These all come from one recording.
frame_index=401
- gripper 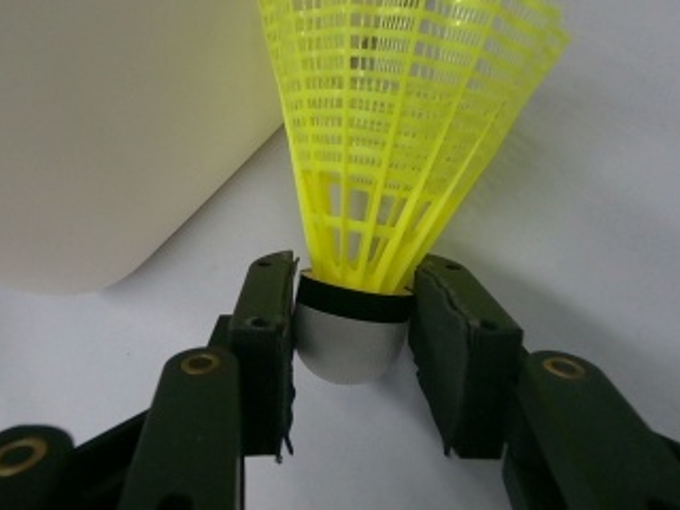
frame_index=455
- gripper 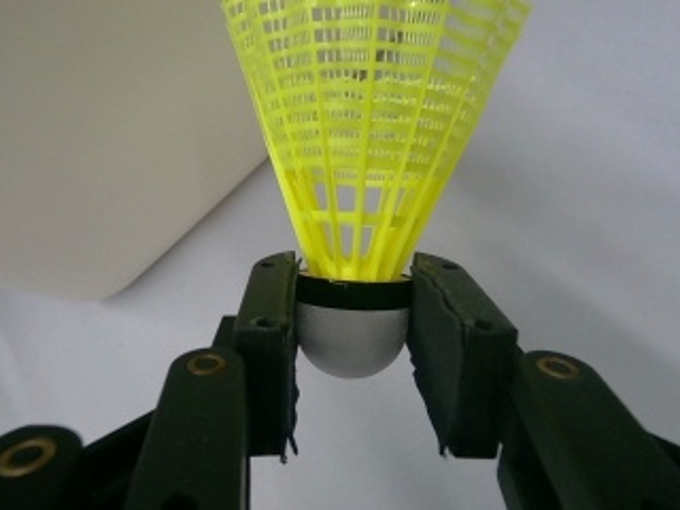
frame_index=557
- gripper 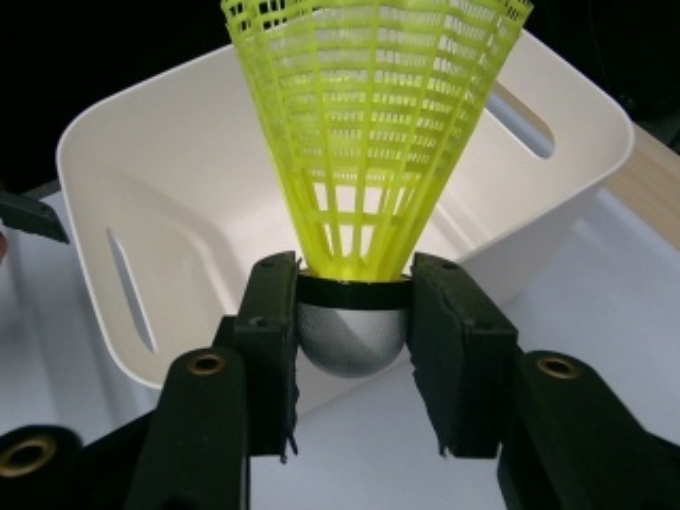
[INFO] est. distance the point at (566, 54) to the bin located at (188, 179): 1279 millimeters.
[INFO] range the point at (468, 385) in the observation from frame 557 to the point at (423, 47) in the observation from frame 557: 55 millimeters.
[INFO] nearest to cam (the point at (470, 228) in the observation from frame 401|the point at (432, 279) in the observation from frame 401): The point at (432, 279) in the observation from frame 401.
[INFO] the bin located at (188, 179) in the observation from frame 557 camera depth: 320 millimeters.
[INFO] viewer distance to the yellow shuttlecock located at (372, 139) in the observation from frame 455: 79 millimeters.
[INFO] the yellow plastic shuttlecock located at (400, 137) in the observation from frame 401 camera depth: 80 millimeters.
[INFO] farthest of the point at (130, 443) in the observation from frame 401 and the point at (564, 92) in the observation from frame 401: The point at (564, 92) in the observation from frame 401.
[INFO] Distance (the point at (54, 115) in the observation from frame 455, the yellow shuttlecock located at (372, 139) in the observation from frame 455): 97 millimeters.
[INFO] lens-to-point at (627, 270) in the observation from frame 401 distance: 107 millimeters.
